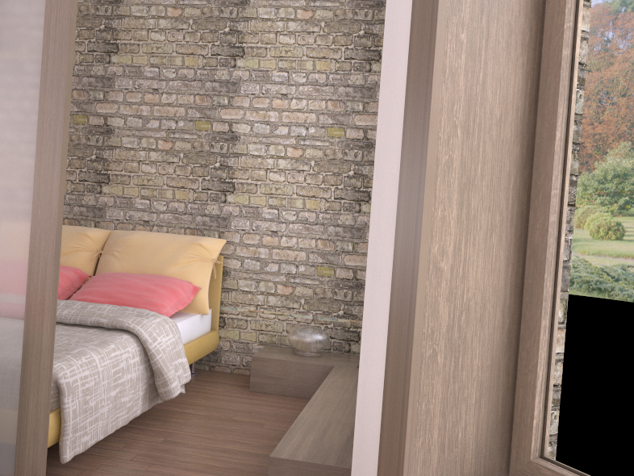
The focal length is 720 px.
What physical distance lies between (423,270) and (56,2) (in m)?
1.55

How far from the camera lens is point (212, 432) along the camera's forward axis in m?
3.91

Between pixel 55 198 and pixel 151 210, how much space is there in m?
2.97

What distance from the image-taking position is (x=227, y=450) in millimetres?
3657

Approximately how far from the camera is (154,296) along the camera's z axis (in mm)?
4666

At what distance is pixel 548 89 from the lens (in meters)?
2.08

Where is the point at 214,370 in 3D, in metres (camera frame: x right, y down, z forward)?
(-0.76, 0.98, 5.32)

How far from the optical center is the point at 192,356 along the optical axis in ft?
15.5

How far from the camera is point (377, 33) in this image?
504cm

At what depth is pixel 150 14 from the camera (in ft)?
17.5

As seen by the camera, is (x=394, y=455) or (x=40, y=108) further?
(x=40, y=108)

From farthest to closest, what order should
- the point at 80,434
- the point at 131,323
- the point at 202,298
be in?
the point at 202,298 > the point at 131,323 > the point at 80,434

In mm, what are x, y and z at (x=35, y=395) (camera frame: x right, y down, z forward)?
(-973, 544, 2456)

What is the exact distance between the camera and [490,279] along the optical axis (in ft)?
6.88

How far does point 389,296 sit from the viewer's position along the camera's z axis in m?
2.12

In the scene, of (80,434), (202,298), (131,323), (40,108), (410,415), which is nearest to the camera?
(410,415)

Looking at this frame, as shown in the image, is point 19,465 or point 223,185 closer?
point 19,465

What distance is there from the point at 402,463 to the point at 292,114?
11.6 ft

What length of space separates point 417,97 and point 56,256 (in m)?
1.34

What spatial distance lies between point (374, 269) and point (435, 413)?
1.49 feet

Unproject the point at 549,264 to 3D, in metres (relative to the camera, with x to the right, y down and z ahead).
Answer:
(0.66, 0.07, 2.07)

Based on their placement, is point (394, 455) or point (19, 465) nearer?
point (394, 455)

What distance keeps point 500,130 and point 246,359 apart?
3576mm
